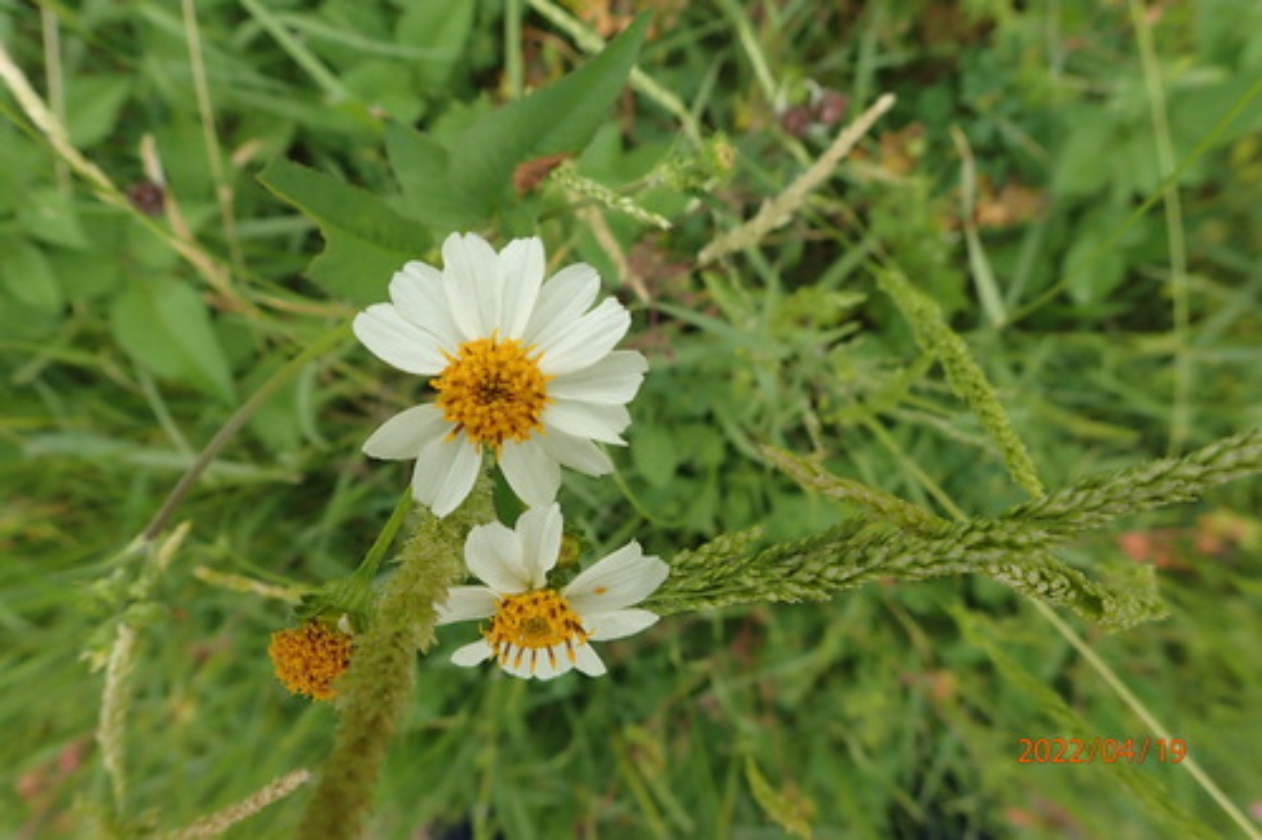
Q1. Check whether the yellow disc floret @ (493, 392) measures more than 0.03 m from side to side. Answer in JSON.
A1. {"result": false}

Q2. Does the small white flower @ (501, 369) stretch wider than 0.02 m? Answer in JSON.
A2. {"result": true}

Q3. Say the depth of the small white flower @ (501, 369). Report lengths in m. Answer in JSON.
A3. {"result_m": 0.118}

